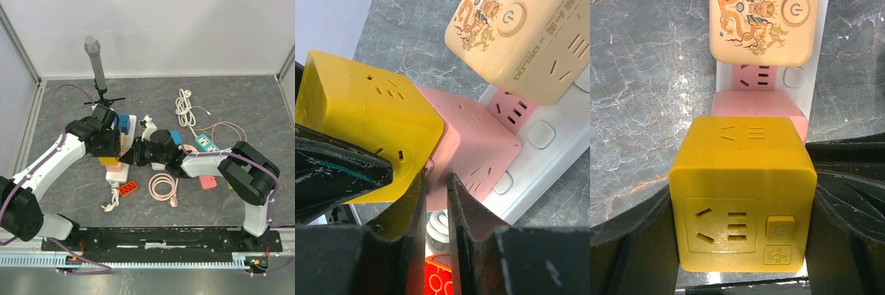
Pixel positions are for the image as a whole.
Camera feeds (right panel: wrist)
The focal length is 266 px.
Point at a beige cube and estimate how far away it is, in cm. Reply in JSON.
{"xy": [764, 31], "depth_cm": 13.9}
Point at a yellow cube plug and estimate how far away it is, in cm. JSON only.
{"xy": [742, 210], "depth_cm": 11.0}
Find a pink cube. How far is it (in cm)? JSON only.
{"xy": [758, 104], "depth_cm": 18.3}
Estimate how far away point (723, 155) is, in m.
0.11
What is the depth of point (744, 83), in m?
0.21
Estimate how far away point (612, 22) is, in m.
0.21
